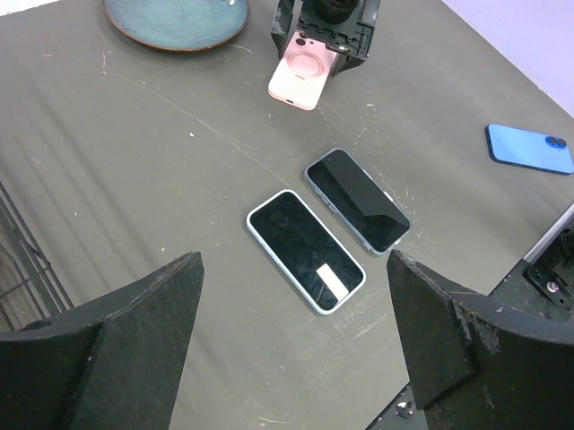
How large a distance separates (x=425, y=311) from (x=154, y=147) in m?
0.420

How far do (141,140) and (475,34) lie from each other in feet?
2.116

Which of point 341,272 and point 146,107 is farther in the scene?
point 146,107

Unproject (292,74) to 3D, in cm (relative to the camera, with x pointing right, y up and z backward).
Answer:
(0.2, 21.1, -52.4)

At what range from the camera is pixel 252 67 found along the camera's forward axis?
0.530 meters

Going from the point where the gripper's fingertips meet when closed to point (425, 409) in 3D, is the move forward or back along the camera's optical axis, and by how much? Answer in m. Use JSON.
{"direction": "back", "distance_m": 0.044}

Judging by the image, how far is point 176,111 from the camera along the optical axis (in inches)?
18.64

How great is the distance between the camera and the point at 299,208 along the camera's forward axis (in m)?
0.436

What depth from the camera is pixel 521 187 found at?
0.534m

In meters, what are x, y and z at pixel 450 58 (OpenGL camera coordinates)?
(0.287, 0.283, -0.626)

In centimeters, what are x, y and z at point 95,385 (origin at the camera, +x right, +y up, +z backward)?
(-4.0, -3.5, -7.1)

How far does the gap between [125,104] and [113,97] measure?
19 mm

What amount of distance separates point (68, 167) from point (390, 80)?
487 millimetres

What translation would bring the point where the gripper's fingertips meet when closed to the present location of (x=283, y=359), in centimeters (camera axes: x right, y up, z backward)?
(-0.9, -13.5, -22.5)

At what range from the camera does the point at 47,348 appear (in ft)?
0.188

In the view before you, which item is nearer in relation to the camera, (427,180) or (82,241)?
(82,241)

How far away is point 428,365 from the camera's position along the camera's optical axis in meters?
0.103

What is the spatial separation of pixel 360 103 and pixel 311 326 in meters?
0.343

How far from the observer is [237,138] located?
0.474 m

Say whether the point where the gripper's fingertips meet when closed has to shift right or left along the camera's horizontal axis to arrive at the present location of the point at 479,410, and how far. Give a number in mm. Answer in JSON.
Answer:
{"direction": "right", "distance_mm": 40}

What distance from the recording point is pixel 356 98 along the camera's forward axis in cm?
54.4

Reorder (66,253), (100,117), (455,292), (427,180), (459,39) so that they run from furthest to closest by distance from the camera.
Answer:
(459,39) > (427,180) > (100,117) > (66,253) > (455,292)

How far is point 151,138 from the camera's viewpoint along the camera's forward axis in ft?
1.476

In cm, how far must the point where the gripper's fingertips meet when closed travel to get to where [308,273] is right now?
26.3

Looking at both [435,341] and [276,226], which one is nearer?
[435,341]

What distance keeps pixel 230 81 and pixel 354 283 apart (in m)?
0.337

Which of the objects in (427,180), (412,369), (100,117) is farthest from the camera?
(427,180)
